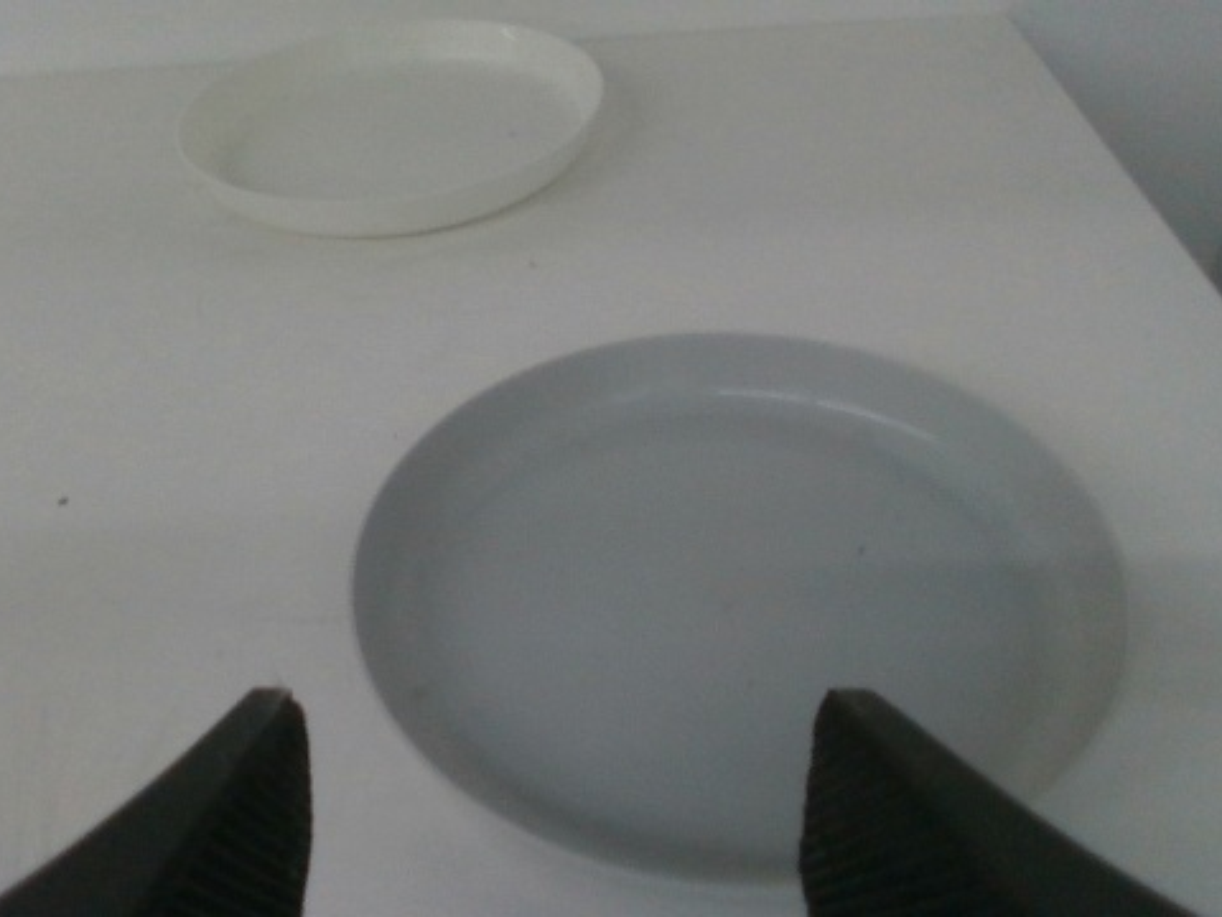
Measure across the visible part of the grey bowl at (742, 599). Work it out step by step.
True size ≈ 18.1 cm
Edge pixels: (355, 607), (1123, 607)
Size in the image = 1123 - 355 = 768 px
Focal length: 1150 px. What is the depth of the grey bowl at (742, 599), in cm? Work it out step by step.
Depth = focal length × true size / size in the image = 1150 × 18.1 / 768 = 27.1 cm
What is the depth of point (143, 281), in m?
0.444
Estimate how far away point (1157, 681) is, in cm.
25.9
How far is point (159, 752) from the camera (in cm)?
27.4
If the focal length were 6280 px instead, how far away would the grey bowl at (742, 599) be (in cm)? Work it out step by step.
Depth = focal length × true size / size in the image = 6280 × 18.1 / 768 = 148.0 cm
